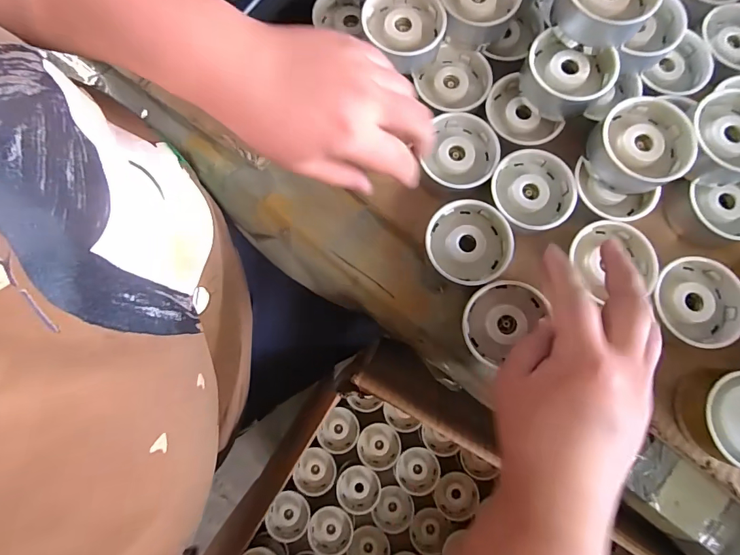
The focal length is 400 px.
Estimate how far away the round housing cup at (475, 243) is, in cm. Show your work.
Edges: (424, 242), (514, 242)
Actual size ≈ 7.3 cm
Apparent size = 514 - 424 = 90 px
Distance from the camera = focal length * actual size / apparent size = 400 * 7.3 / 90 = 32.4 cm
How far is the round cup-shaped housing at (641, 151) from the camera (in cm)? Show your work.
Edges: (586, 145), (698, 145)
Actual size ≈ 8.7 cm
Apparent size = 698 - 586 = 112 px
Distance from the camera = focal length * actual size / apparent size = 400 * 8.7 / 112 = 31.1 cm
